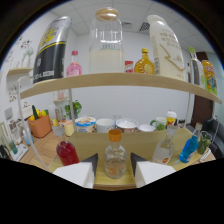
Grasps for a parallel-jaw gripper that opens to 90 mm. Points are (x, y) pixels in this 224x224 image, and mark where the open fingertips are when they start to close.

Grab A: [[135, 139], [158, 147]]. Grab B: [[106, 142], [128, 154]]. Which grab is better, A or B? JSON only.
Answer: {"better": "B", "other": "misses"}

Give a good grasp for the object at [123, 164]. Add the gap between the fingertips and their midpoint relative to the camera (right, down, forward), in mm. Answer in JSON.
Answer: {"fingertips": [[99, 151], [131, 151]], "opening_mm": 47, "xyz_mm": [6, 58, 120]}

